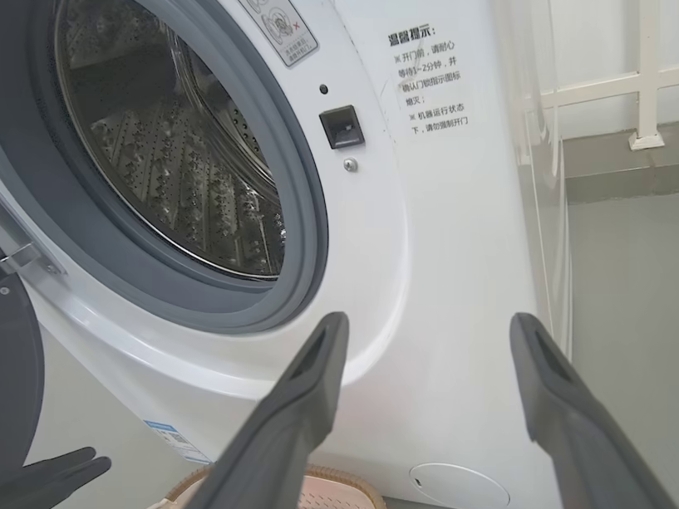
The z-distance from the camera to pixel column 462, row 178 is 7.8 in.
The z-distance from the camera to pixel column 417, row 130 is 7.7 in.
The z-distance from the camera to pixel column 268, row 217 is 26.9 in.
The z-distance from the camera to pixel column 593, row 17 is 29.0 in.
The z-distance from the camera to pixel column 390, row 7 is 6.7 in.
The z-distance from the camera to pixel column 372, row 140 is 9.0 in.
